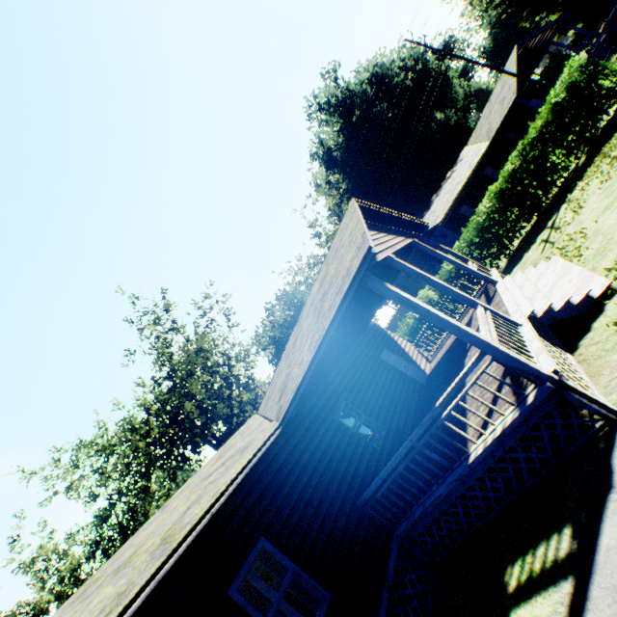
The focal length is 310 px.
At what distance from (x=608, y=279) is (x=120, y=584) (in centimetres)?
1111

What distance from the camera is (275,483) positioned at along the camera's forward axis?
6984mm

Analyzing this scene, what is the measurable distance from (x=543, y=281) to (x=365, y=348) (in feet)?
23.0

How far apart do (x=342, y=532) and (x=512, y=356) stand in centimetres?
507

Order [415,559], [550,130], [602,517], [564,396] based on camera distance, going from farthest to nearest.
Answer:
[550,130] > [415,559] > [564,396] > [602,517]

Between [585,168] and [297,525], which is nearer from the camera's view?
[297,525]

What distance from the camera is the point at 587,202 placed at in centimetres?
1076

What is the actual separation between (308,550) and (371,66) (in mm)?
58026

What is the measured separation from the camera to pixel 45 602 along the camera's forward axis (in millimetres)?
35156

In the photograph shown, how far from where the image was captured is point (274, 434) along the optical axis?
6574mm

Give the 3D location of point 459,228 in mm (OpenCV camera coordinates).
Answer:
(13373, -7135, 27344)

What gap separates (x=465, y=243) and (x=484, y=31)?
293 ft

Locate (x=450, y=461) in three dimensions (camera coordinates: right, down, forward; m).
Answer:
(3.06, 3.29, 6.65)

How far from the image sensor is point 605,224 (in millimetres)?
8578

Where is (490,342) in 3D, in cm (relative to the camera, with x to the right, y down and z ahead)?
(300, 57, 510)

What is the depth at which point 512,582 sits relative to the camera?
187 inches

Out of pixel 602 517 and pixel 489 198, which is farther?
pixel 489 198

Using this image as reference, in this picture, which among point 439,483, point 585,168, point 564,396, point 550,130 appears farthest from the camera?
point 550,130

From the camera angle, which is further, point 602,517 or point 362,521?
point 362,521

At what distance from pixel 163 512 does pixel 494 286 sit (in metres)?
13.1

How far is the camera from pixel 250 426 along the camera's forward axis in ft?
37.5

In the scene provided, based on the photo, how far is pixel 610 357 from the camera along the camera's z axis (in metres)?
5.52

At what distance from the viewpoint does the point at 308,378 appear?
620 cm
